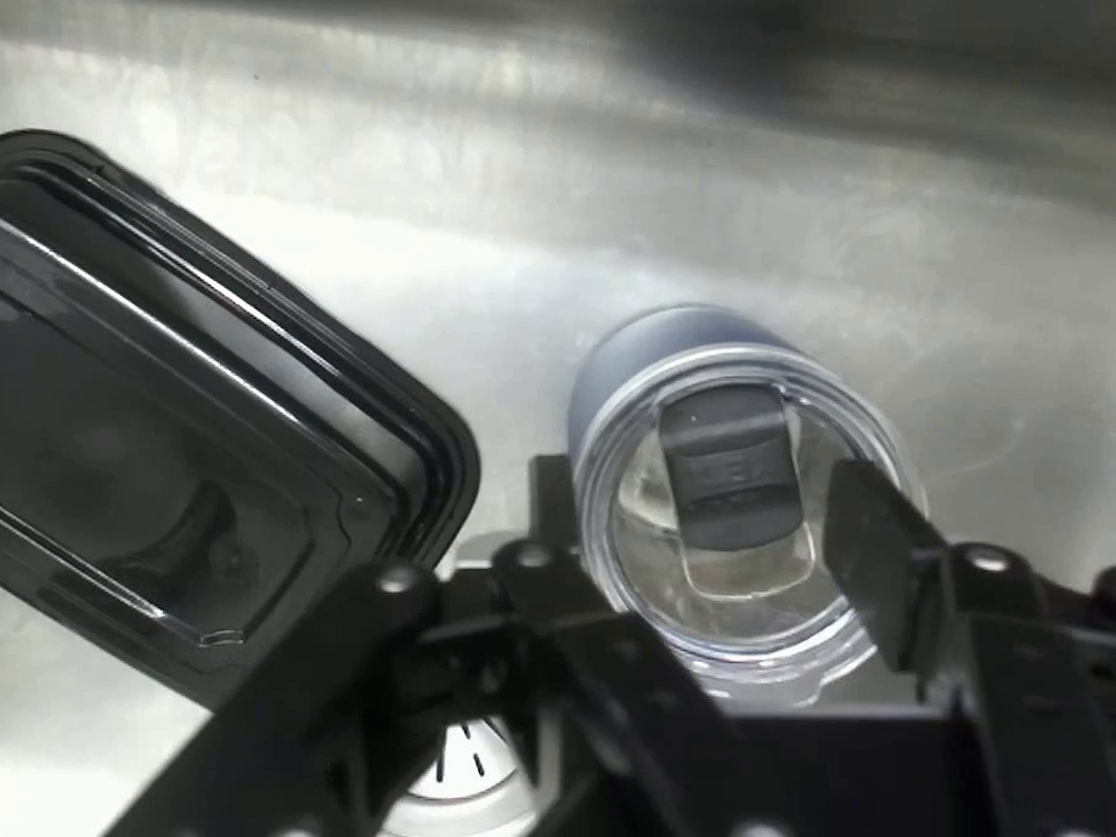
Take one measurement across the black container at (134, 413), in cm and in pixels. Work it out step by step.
Actual size ≈ 13.9 cm
Opposite edges: (31, 605), (263, 262)
Size in the image = √((263 - 31)² + (605 - 262)²) = 414 px
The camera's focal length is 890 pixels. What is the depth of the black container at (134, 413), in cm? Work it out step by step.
Distance from the camera = focal length × actual size / size in the image = 890 × 13.9 / 414 = 29.9 cm
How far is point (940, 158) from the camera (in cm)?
31.0
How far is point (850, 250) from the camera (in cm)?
31.7
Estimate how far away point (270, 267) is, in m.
0.323
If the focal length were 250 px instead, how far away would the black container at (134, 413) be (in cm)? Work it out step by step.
Distance from the camera = focal length × actual size / size in the image = 250 × 13.9 / 414 = 8.4 cm
